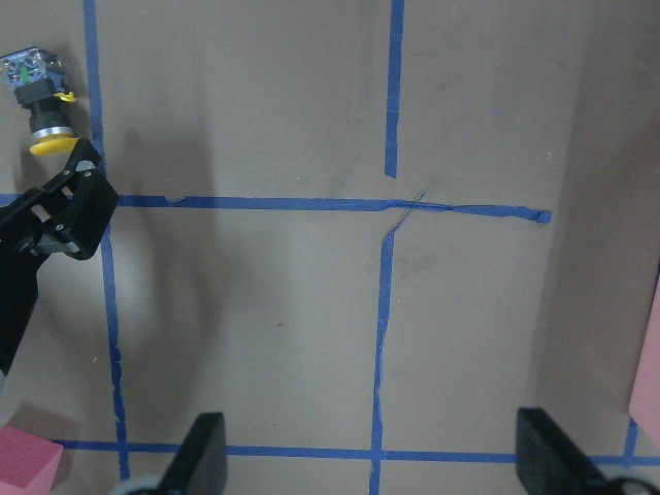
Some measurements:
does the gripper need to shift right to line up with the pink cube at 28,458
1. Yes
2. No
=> 2
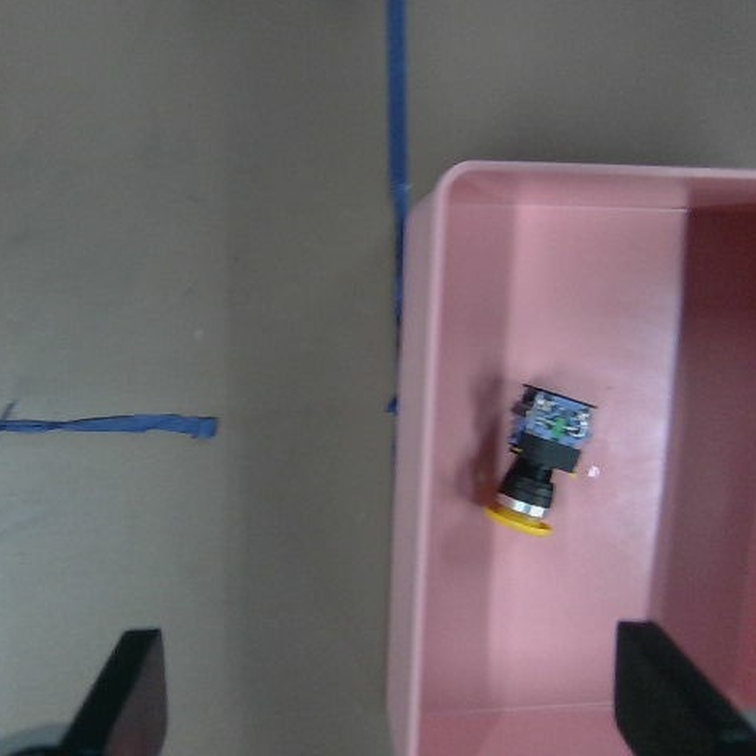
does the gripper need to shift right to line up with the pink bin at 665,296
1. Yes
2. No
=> 1
